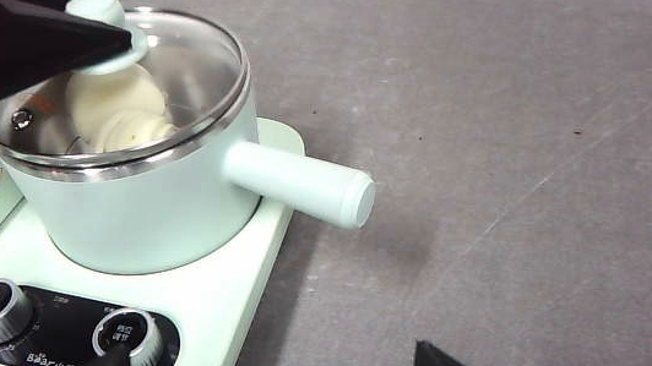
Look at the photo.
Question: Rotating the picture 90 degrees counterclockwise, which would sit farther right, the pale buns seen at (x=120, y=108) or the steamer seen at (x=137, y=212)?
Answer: The steamer

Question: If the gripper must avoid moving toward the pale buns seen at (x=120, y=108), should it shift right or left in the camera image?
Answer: Right

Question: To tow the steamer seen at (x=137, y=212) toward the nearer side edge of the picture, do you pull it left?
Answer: Yes

